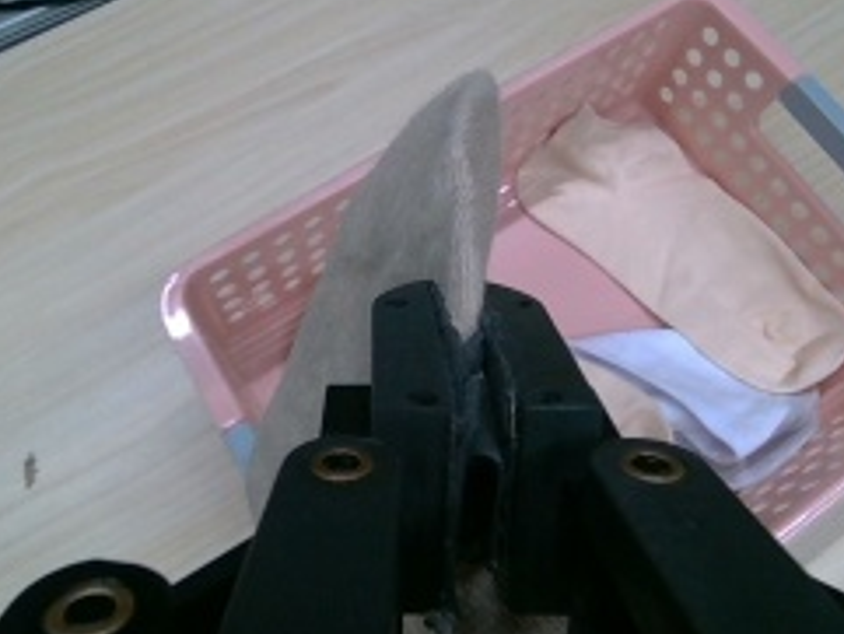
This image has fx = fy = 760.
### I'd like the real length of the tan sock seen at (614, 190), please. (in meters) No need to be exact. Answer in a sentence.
The true length of the tan sock seen at (614, 190), not its pixel size, is 0.18 m.

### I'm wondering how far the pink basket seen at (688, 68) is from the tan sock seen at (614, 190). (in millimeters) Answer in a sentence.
The segment joining the tan sock seen at (614, 190) and the pink basket seen at (688, 68) has a length of 70 mm.

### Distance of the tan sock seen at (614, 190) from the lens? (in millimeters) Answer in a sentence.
From the viewpoint of this photo, the tan sock seen at (614, 190) is 402 mm away.

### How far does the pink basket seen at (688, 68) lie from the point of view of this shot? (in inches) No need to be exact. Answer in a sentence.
From the viewpoint of this photo, the pink basket seen at (688, 68) is 15 in away.

